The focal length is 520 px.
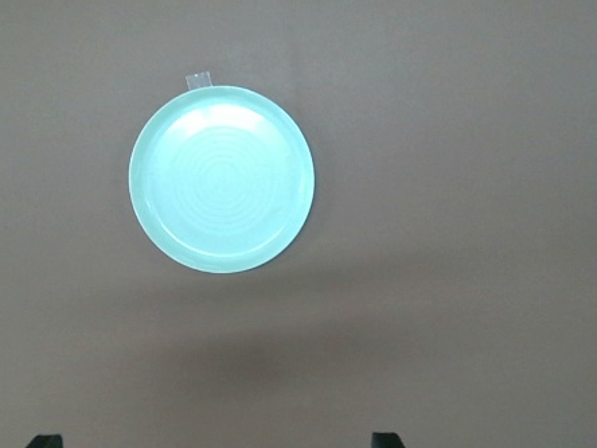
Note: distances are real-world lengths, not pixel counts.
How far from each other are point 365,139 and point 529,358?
29.4 centimetres

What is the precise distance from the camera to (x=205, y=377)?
557 mm

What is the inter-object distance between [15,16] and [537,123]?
1.725ft

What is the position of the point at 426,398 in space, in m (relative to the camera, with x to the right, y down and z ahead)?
(0.139, 0.191, 0.574)

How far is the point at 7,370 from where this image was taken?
543mm

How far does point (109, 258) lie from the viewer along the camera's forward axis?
534 mm

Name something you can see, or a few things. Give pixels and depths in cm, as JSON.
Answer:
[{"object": "green plate", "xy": [223, 179], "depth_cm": 52.9}]

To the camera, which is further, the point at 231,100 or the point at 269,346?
the point at 269,346

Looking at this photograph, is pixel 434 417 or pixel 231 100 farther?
pixel 434 417

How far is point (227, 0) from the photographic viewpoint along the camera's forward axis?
0.509 meters

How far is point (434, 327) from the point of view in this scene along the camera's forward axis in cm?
56.4

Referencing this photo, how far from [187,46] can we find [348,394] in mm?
401

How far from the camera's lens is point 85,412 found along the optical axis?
0.555 metres

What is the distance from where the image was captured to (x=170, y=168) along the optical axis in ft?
1.718

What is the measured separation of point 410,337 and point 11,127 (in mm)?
470

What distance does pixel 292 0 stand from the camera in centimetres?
51.2

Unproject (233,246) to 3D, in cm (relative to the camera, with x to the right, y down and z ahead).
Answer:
(-6.9, 2.4, 53.8)
